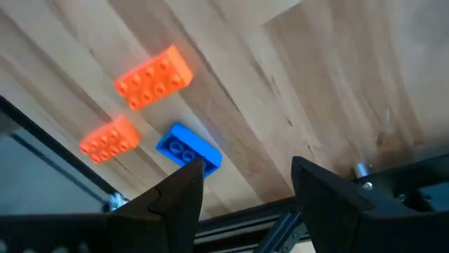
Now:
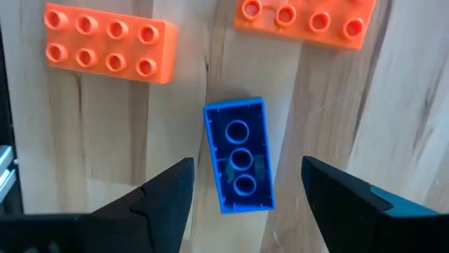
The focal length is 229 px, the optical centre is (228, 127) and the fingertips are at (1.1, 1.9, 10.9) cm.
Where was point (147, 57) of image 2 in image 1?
[121, 142]
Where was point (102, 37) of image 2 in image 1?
[102, 146]
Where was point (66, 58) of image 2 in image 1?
[99, 159]
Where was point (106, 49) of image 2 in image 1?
[107, 149]
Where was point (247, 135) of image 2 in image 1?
[179, 145]
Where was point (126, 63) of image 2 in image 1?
[117, 149]
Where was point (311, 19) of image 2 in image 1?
[155, 91]
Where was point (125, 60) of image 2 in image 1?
[116, 148]
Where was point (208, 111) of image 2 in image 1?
[159, 147]
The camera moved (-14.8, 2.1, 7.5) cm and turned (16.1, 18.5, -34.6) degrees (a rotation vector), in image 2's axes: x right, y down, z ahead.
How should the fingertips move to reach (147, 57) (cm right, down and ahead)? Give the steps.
In image 1: (121, 142)
Lens distortion: small
Corrected for the turn = (121, 142) rotated by (-16.1, -18.5, 34.6) degrees = (5, 109)
Parallax in x = 5 - 147 = -142 px
Pixels from centre = 5 - 228 = -223 px
Depth = (focal length * move right - pixels from centre * move ahead) / parallax = (229 * (-14.8) - (-223) * 7.5) / (-142) = (-3389.2 - (-1672.5)) / (-142) = -1716.7 / (-142) = 12.1 cm
Right of the camera = (x - centre x) * depth / focal length = (147 - 228) * 12.1 / 229 = -4.3 cm
Down from the camera = (y - centre y) * depth / focal length = (57 - 127) * 12.1 / 229 = -3.7 cm
From the fingertips = (right, down, depth) - fingertips = (-4.3, -3.7, 12.1) - (1.1, 1.9, 10.9) = (-5.4, -5.6, 1.2) cm
Between the fingers? no
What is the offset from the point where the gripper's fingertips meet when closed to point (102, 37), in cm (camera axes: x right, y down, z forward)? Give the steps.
In image 1: (102, 146)
Lens distortion: small
Corrected for the turn = (102, 146) rotated by (-16.1, -18.5, 34.6) degrees = (-24, 98)
Parallax in x = -24 - 102 = -126 px
Pixels from centre = -24 - 228 = -252 px
Depth = (focal length * move right - pixels from centre * move ahead) / parallax = (229 * (-14.8) - (-252) * 7.5) / (-126) = (-3389.2 - (-1890)) / (-126) = -1499.2 / (-126) = 11.9 cm
Right of the camera ~ -6.7 cm
Down from the camera ~ -4.7 cm
From the fingertips = (right, down, depth) - fingertips = (-6.7, -4.7, 11.9) - (1.1, 1.9, 10.9) = (-7.8, -6.6, 1.0) cm
Between the fingers? no
